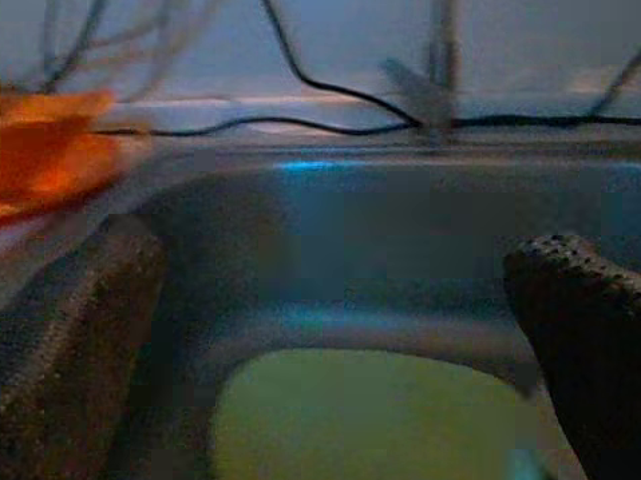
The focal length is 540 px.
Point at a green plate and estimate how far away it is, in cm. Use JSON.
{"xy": [360, 433], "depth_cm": 37.0}
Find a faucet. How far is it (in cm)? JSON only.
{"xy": [444, 14], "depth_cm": 46.2}
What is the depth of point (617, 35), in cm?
48.4
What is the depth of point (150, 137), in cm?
54.0
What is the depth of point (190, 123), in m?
0.55
